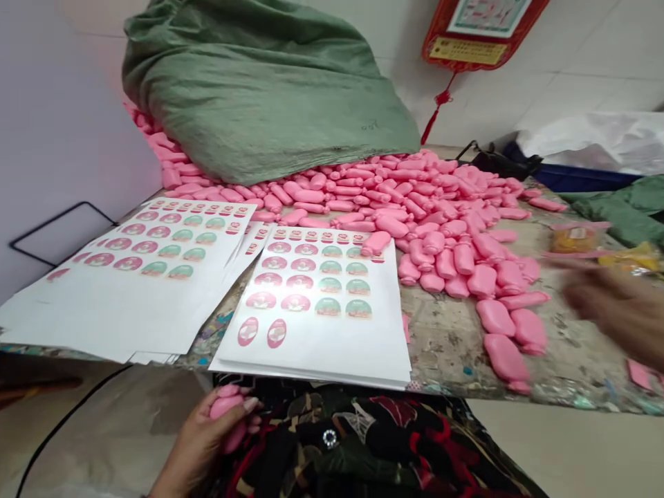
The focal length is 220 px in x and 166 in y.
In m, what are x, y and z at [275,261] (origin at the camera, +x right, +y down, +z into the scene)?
(-0.105, 0.032, 0.402)

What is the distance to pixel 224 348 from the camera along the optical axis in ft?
0.943

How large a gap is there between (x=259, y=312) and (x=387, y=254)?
0.272m

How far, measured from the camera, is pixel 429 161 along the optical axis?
57.3cm

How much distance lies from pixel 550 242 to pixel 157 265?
2.790ft

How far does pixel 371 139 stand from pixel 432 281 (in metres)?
0.542

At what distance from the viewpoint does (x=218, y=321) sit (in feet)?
1.082

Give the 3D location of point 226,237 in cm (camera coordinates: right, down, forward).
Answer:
(-21.0, -3.0, 42.4)

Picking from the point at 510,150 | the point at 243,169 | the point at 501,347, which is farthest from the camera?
the point at 510,150

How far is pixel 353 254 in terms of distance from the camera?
1.416 ft

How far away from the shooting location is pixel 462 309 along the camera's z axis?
1.266 ft

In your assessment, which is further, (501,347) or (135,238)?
(135,238)

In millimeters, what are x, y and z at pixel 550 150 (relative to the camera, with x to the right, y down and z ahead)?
(729, -440, 748)

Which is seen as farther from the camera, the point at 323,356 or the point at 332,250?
the point at 332,250

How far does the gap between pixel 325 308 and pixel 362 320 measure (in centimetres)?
6.1

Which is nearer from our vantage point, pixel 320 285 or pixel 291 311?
pixel 291 311

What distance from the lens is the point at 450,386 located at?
29.9cm

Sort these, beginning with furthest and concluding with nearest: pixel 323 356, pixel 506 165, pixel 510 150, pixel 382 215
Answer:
pixel 510 150
pixel 506 165
pixel 382 215
pixel 323 356

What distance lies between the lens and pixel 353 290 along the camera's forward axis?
0.370 meters

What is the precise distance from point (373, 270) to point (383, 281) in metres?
0.031

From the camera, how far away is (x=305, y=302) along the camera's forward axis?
1.133 ft

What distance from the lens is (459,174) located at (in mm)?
659

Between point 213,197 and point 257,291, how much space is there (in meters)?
0.373
